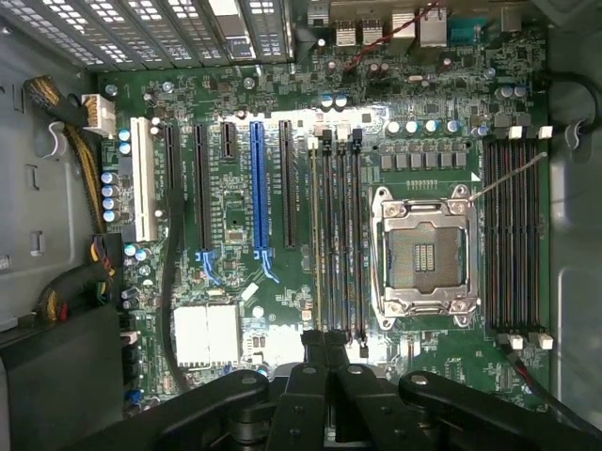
Tell me the distance from the viewpoint to the seated stick at 317,236. (in centimeters) Digits only.
26.7
Please report the distance between the lens and the spot at pixel 205,201. (in centimeters) Digits only.
26.7
Calculate the distance from the spot at pixel 206,417 to the spot at pixel 102,202. (in centimeters) Digits only.
22.8
depth from camera for the spot at pixel 253,159
(in centimeters) Digits only.
25.9
camera to the spot at pixel 506,39 distance pls
(in centimeters) Digits only.
25.0
Can you tell me whether the spot at pixel 120,312 or the spot at pixel 377,402 is closer to the camera?
spot at pixel 377,402
Estimate the camera's range to the spot at pixel 102,202. (in centimeters) Digits only.
26.8
how far away is the spot at pixel 120,312 from the seated stick at 317,236
(in centimeters) Digits only.
15.5
